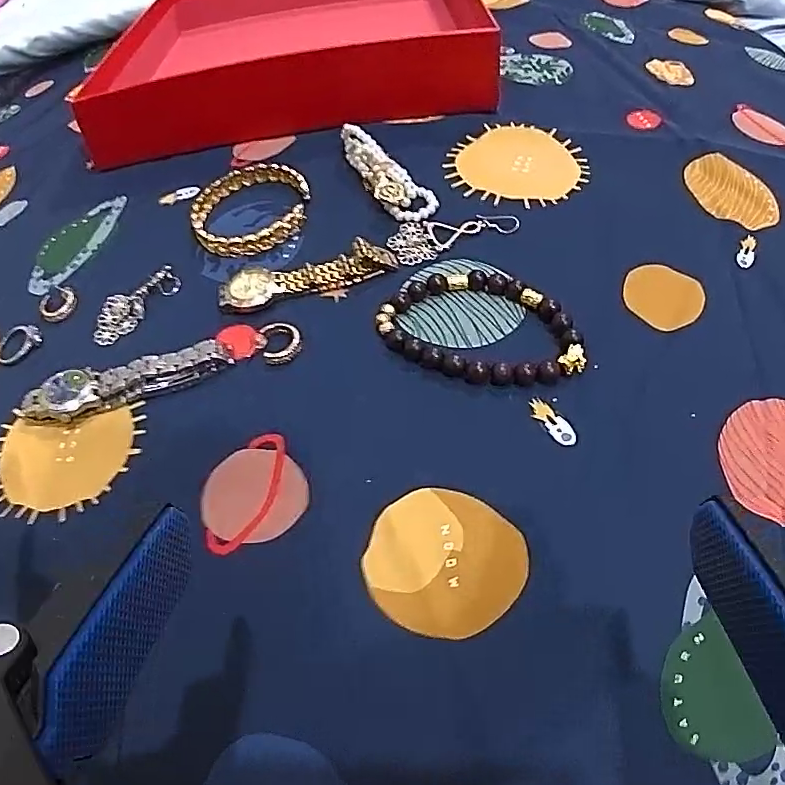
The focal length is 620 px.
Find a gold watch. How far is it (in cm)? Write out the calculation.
Position in the image: (252, 288)
Edges: (218, 297), (387, 251)
Apparent size = √((387 - 218)² + (297 - 251)²) = 175 px
Physical size ≈ 7.1 cm
Depth = focal length · physical size / apparent size = 620 · 7.1 / 175 = 25.2 cm
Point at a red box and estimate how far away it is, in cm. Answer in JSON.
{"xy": [325, 12], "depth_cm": 46.3}
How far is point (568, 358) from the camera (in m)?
0.210
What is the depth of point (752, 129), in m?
0.323
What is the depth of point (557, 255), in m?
0.252
